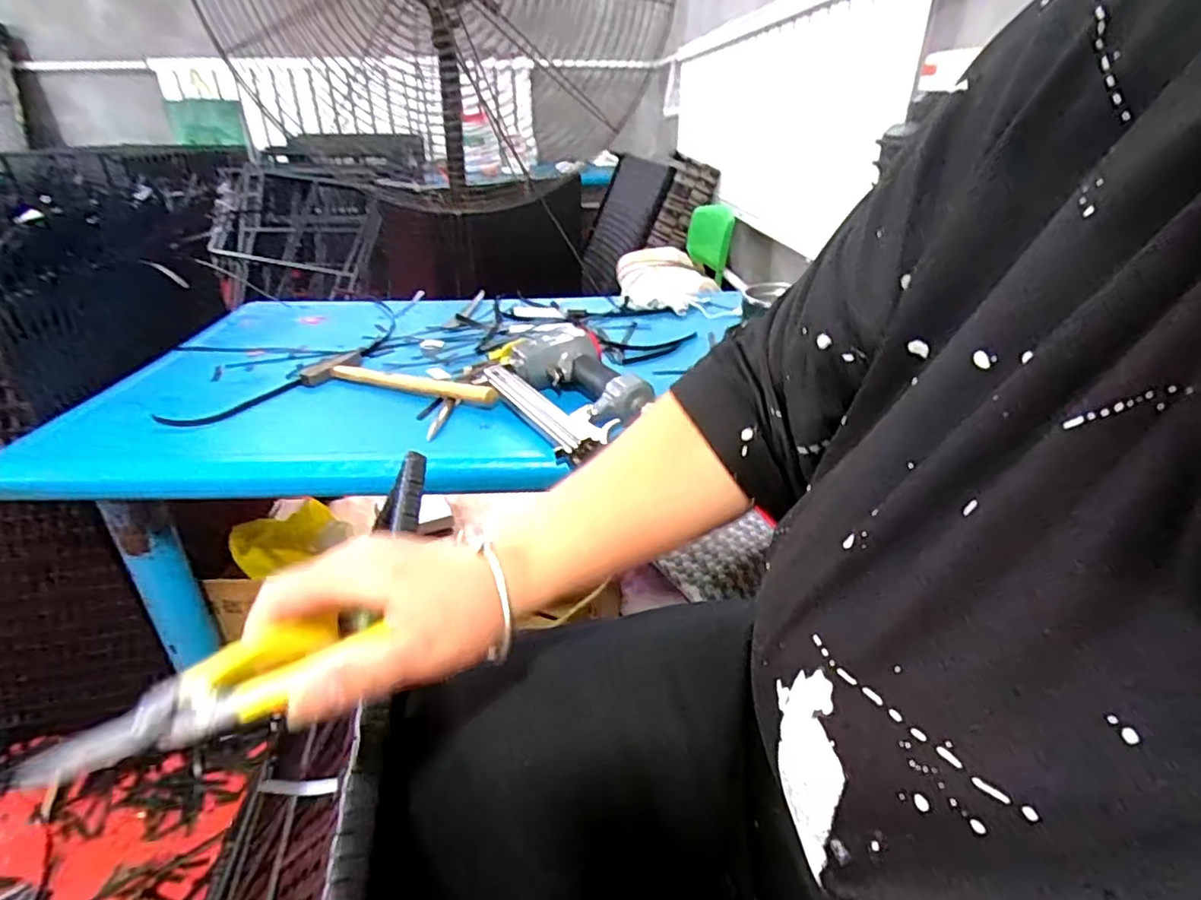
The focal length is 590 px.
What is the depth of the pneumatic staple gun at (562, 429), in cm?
69.0
